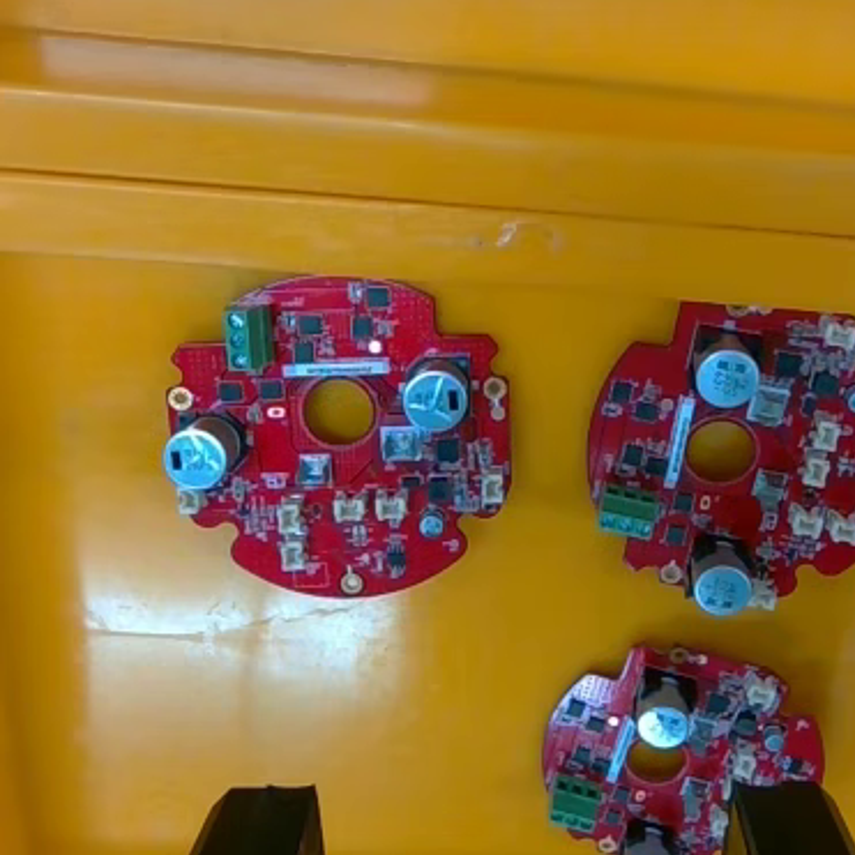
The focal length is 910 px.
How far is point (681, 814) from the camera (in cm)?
30.4
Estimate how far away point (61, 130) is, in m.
0.159
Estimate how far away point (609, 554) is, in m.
0.275
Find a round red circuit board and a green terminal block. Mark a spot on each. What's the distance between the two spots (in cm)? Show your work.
Round red circuit board: at (390, 508), depth ≈ 25.0 cm
Green terminal block: at (247, 339), depth ≈ 23.1 cm
Gap in the image plane ≈ 5.7 cm
Depth gap = 25.0 − 23.1 = 1.9 cm
Straight-line distance = √(gap in the image plane² + depth gap²) = √(5.7² + 1.9²) = 6.0 cm
